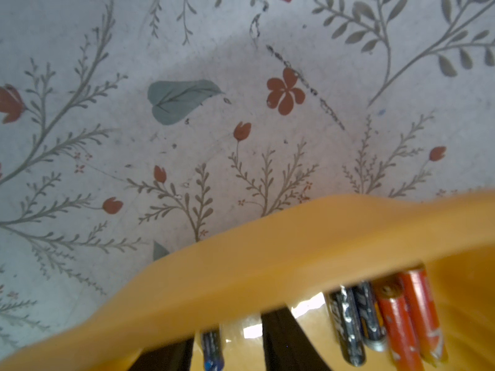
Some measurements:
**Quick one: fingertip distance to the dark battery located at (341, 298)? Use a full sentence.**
The dark battery located at (341, 298) is located 4.6 cm from the end effector's fingertips.

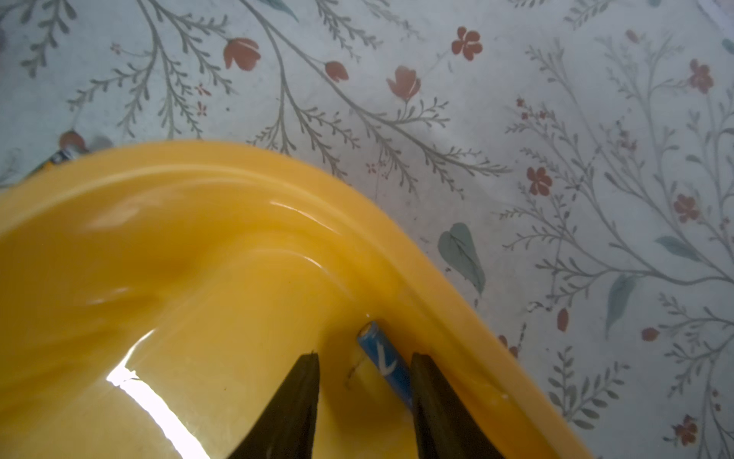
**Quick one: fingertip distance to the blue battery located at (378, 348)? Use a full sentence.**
The blue battery located at (378, 348) is located 0.9 cm from the end effector's fingertips.

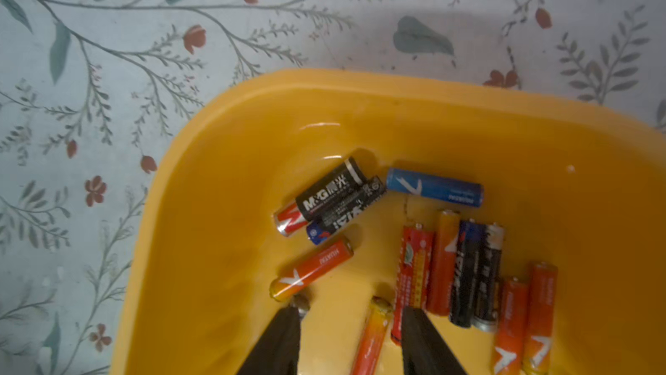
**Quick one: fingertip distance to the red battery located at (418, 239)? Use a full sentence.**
The red battery located at (418, 239) is located 4.9 cm from the end effector's fingertips.

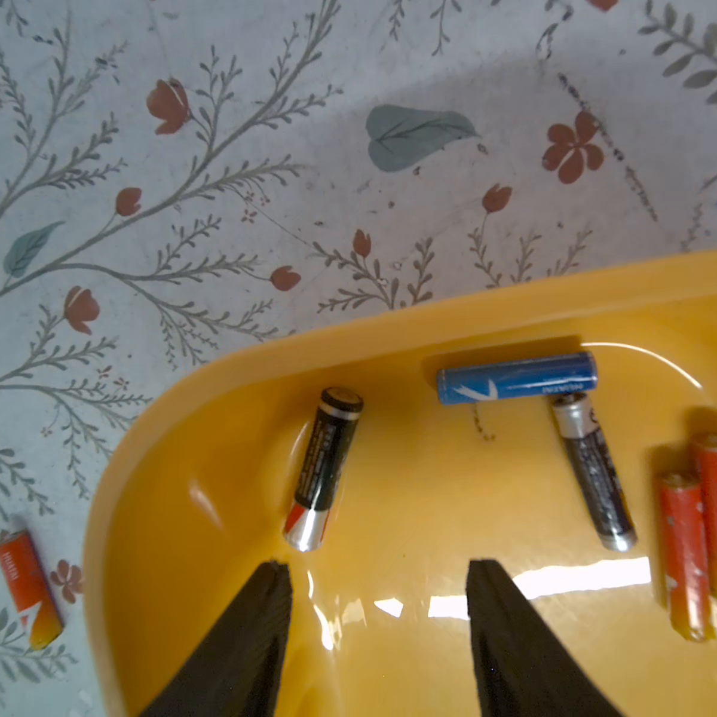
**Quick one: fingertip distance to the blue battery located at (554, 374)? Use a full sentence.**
The blue battery located at (554, 374) is located 6.6 cm from the end effector's fingertips.

